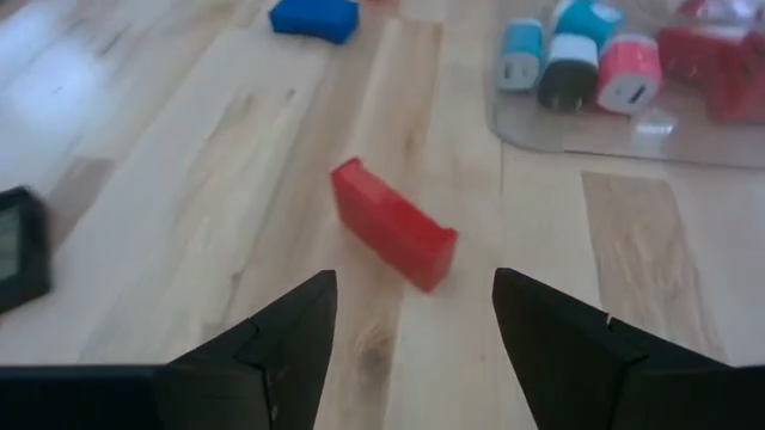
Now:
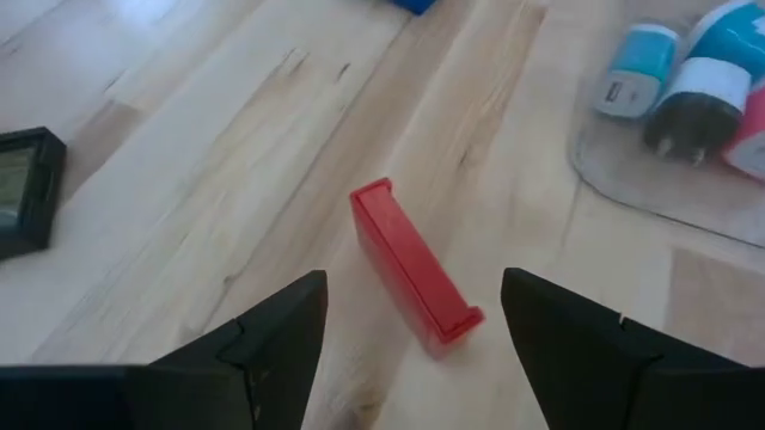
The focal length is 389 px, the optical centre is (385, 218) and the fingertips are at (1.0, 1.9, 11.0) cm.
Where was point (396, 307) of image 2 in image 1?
[386, 261]
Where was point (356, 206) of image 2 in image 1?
[337, 180]
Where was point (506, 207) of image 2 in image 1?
[451, 170]
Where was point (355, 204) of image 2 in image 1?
[336, 179]
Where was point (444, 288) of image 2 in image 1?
[420, 223]
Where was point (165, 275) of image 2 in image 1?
[175, 286]
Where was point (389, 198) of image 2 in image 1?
[362, 169]
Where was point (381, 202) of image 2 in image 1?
[357, 172]
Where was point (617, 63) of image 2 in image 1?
[505, 51]
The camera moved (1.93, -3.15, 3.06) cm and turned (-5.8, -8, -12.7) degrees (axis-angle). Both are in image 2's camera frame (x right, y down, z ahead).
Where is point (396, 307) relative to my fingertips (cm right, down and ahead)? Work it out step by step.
In image 1: (386, 261)
Lens distortion: small
Without the rotation = (386, 261) rotated by (5.8, 8, 12.7) degrees = (435, 227)
Shift in y = 227 − 307 = -80 px
Pixels from centre = 227 − 218 = 9 px
Depth = (focal length × move down − pixels from centre × move ahead) / shift = (389 × (-3.15) − 9 × 3.06) / (-80) = (-1225.35 − 27.54) / (-80) = -1252.89 / (-80) = 15.7 cm
Right of the camera = (x − centre x) × depth / focal length = (396 − 385) × 15.7 / 389 = 0.4 cm
Down from the camera = (y − centre y) × depth / focal length = (307 − 218) × 15.7 / 389 = 3.6 cm
From the fingertips = (right, down, depth) − fingertips = (0.4, 3.6, 15.7) − (1.0, 1.9, 11.0) = (-0.6, 1.7, 4.7) cm
Between the fingers? no
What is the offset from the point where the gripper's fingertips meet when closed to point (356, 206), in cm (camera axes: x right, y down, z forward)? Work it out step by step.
In image 1: (337, 180)
Lens distortion: small
Without the rotation = (337, 180) rotated by (5.8, 8, 12.7) degrees = (405, 137)
Shift in y = 137 − 206 = -69 px
Pixels from centre = 137 − 218 = -81 px
Depth = (focal length × move down − pixels from centre × move ahead) / shift = (389 × (-3.15) − (-81) × 3.06) / (-69) = (-1225.35 − (-247.86)) / (-69) = -977.49 / (-69) = 14.2 cm
Right of the camera = (x − centre x) × depth / focal length = (356 − 385) × 14.2 / 389 = -1.1 cm
Down from the camera = (y − centre y) × depth / focal length = (206 − 218) × 14.2 / 389 = -0.4 cm
From the fingertips = (right, down, depth) − fingertips = (-1.1, -0.4, 14.2) − (1.0, 1.9, 11.0) = (-2.1, -2.3, 3.2) cm
Between the fingers? no
